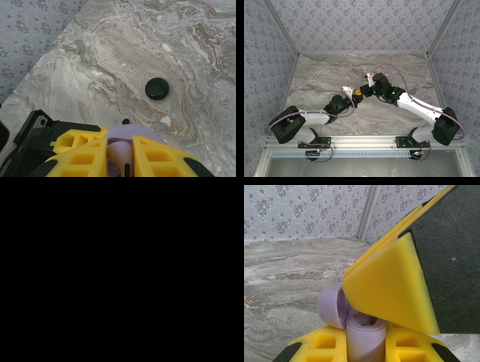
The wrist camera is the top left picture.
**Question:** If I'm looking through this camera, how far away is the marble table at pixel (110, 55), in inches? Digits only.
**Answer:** 16.3

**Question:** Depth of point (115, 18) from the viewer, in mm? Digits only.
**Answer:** 479

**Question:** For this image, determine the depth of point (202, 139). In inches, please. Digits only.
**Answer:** 9.5

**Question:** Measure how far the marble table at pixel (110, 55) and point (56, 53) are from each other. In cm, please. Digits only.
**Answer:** 23.9

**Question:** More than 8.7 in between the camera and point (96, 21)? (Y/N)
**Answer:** Y

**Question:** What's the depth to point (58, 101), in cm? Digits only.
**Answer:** 41.5

